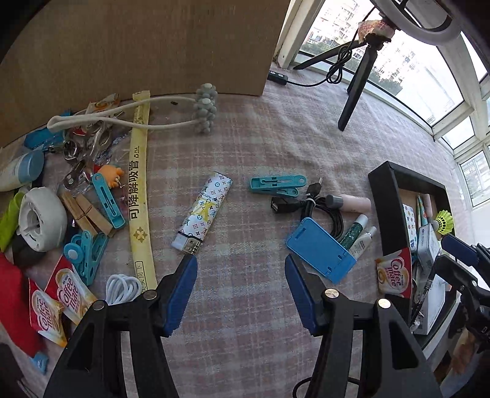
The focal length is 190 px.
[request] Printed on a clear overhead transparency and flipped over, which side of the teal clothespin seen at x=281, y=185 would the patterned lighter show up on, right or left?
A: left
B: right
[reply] B
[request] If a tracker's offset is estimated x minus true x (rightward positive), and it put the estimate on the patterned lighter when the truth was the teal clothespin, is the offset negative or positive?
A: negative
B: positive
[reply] A
